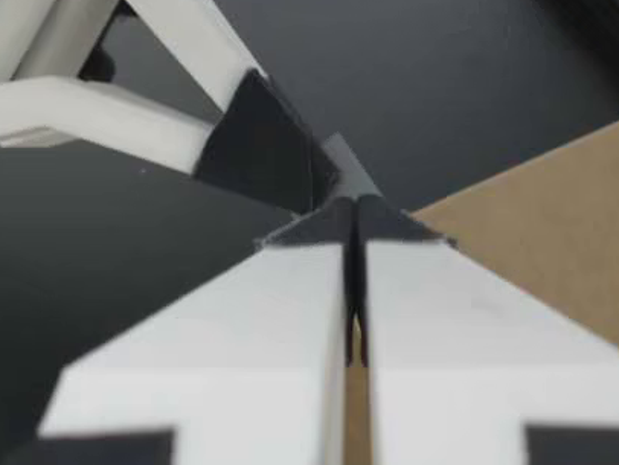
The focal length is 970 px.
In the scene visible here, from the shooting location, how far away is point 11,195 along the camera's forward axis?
381 millimetres

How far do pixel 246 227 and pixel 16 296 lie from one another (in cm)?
8.8

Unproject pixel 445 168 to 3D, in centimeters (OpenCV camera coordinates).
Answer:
(5.4, -2.5, 38.4)

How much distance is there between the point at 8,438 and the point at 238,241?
0.107m

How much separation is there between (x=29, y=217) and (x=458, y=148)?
0.169 m

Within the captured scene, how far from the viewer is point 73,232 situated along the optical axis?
372mm

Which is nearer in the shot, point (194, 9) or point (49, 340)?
point (194, 9)

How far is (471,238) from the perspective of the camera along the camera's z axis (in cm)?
22.5

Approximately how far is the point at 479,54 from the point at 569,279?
21.5 centimetres

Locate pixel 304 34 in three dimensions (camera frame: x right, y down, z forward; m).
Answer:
(-0.002, -0.086, 0.422)

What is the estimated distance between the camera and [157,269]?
1.190 feet

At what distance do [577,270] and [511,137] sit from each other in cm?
17.9

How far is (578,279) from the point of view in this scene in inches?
8.64

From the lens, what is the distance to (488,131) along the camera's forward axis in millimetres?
393

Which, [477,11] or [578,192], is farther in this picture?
[477,11]

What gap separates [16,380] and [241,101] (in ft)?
0.605

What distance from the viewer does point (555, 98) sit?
402 mm

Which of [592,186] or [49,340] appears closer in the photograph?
[592,186]

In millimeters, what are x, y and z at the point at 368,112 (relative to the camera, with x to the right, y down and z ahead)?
(24, -50, 399)

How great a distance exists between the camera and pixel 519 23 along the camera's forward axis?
42.4 cm

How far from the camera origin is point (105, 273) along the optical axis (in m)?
0.362
